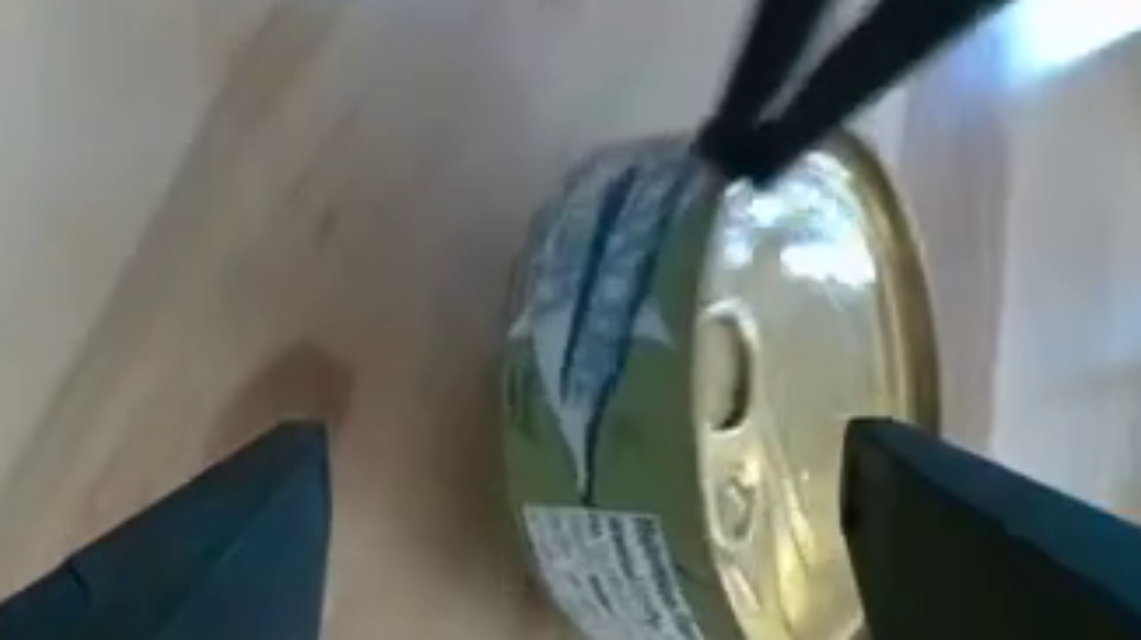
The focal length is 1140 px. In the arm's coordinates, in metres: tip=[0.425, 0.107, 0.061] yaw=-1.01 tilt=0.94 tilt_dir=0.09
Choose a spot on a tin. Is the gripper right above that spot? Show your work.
Tin: at (715, 410)
Where the gripper would land: (303, 582)
Error right in the picture ≈ 0.036 m
Error up in the picture ≈ 0.018 m
Picture right, in the arm's axes = (cos(yaw), sin(yaw)) = (cos(-1.01), sin(-1.01)) = (0.532, -0.847)
Picture up, in the arm's axes = (-sin(yaw), cos(yaw)) = (0.847, 0.532)
Move = error right * picture right + error up * picture up = 0.036 * (0.532, -0.847) + 0.018 * (0.847, 0.532) = (0.034, -0.021) m
Goal = tip + move = (0.425, 0.107) + (0.034, -0.021) = (0.459, 0.086) m
Length of the move = sqrt(0.034^2 + (-0.021)^2) = 0.040 m
Lined up (within 0.02 m)? 0.040 >= 0.02, so no
